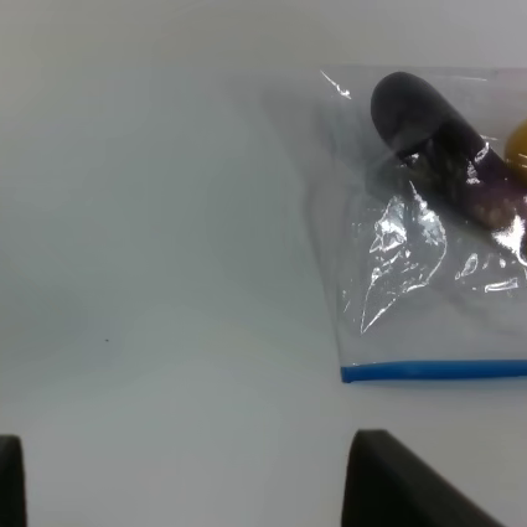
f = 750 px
Question: Suppose you drive the end effector forward by 200 mm. Would you still come up short of the bag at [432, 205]? Return a boolean.
Answer: true

Question: Test item: indicate whether the purple eggplant is located left or right of the gripper. Tell me briefly.
Answer: Going by the photo, right.

Question: Left or right: where is the blue strip relative to the jaws? Tell me briefly.
Answer: Right!

Question: What's the horizontal offset of the bag from the tool tip in this view? Measure in mm. Tell me briefly.
Answer: 160 mm right.

Question: Going 200 mm along the direction the fingers point: short of the blue strip still? Return a boolean.
Answer: true

